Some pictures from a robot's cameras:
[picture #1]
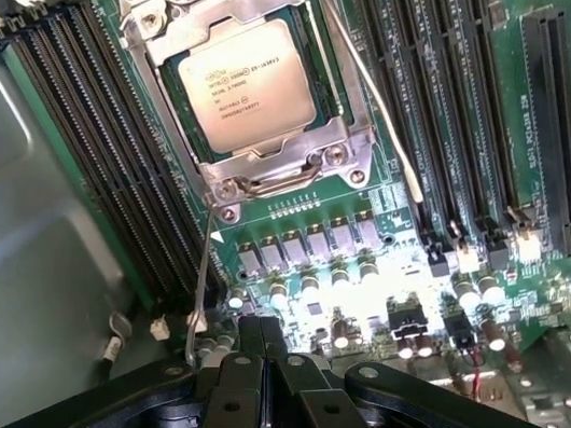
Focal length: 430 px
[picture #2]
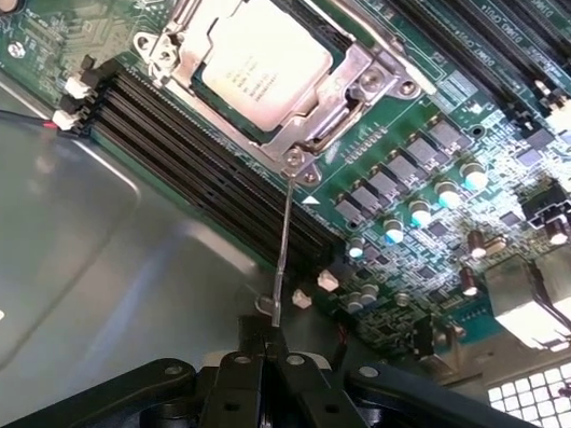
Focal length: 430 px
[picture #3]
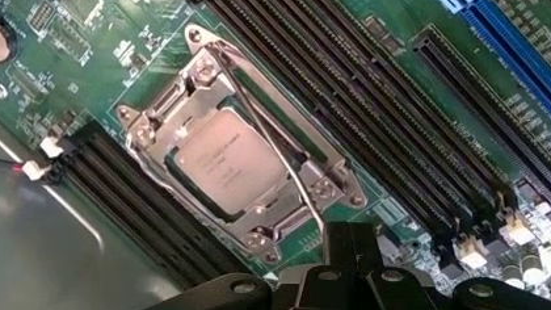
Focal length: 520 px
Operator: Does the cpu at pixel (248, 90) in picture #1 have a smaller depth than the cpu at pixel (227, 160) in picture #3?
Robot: yep
